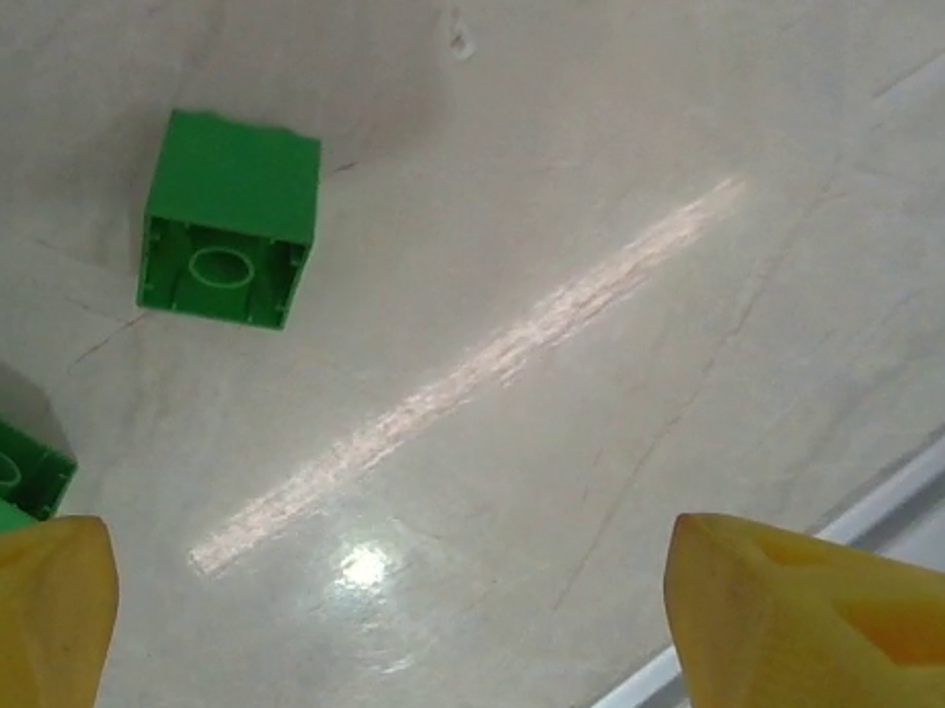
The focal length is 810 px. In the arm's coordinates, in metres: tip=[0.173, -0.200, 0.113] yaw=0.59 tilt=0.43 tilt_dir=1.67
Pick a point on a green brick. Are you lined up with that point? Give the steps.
Green brick: pixel (233, 195)
Going straight down, the gripper lands at: (298, 377)
Gap right in the image ≈ -0.015 m
Gap up in the image ≈ 0.042 m
Image right, in the arm's axes = (cos(yaw), sin(yaw)) = (cos(0.59), sin(0.59)) = (0.831, 0.556)
Image up, in the arm's axes = (-sin(yaw), cos(yaw)) = (-0.556, 0.831)
Move = gap right · image right + gap up · image up = -0.015 · (0.831, 0.556) + 0.042 · (-0.556, 0.831) = (-0.036, 0.027) m
Goal = tip + move = (0.173, -0.200) + (-0.036, 0.027) = (0.137, -0.173) m
Distance to move = √((-0.036)² + 0.027²) = 0.045 m
Lined up (within 0.02 m)? 0.045 ≥ 0.02, so no
